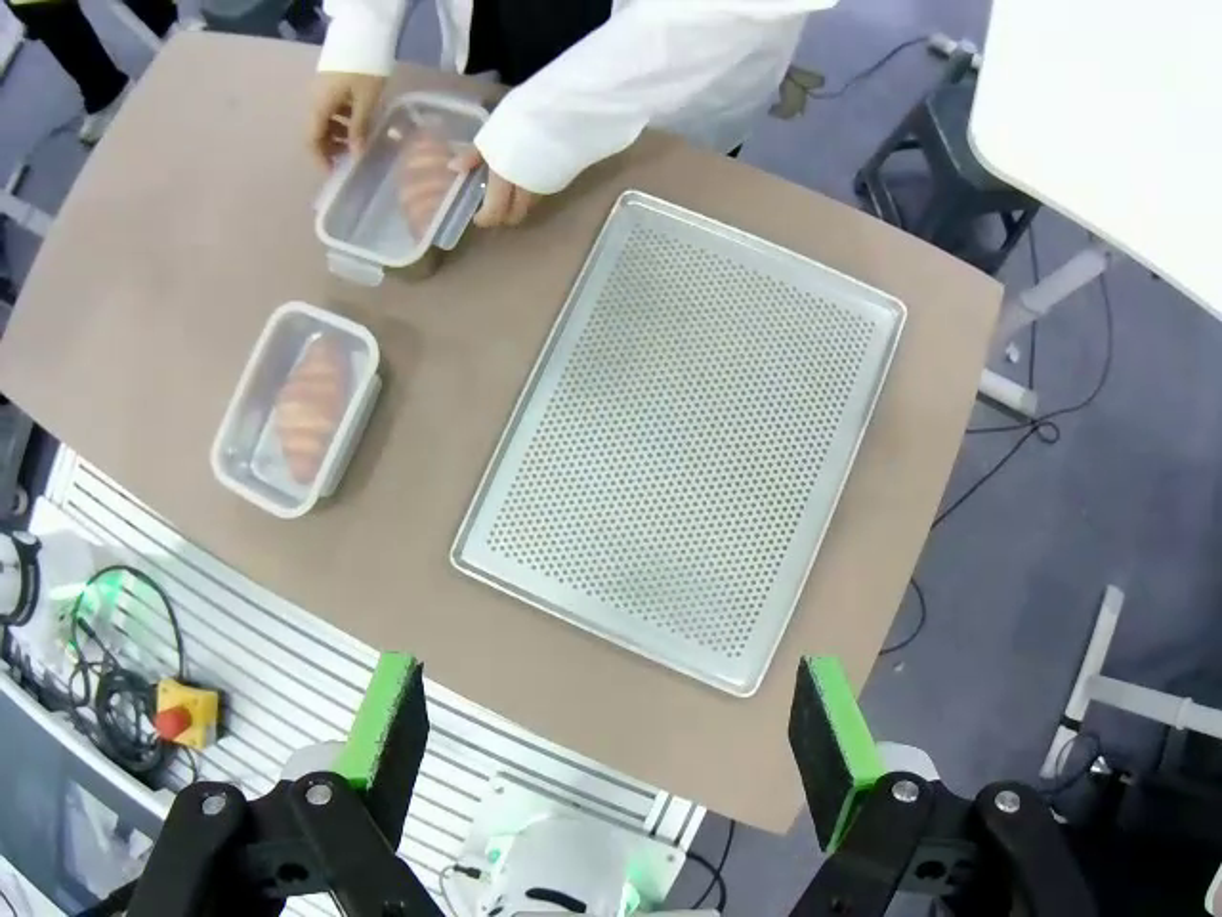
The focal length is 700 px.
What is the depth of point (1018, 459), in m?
1.475
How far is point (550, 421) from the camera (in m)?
0.645
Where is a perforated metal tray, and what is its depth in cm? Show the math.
Location: (688, 442)
Edge pixels: (597, 635), (772, 245)
Size in the image = sqrt((772 - 597)^2 + (635 - 245)^2) = 427 px
True size ≈ 40.9 cm
Depth = focal length * true size / size in the image = 700 * 40.9 / 427 = 67.0 cm
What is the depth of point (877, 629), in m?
0.607
